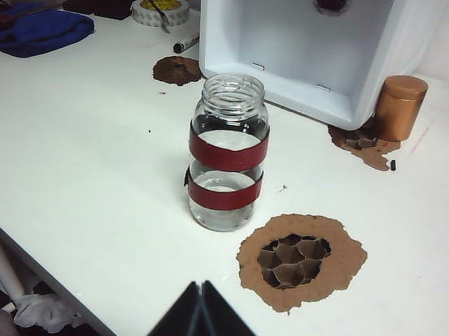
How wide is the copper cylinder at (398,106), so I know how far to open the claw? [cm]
Somewhere near 4.8 centimetres.
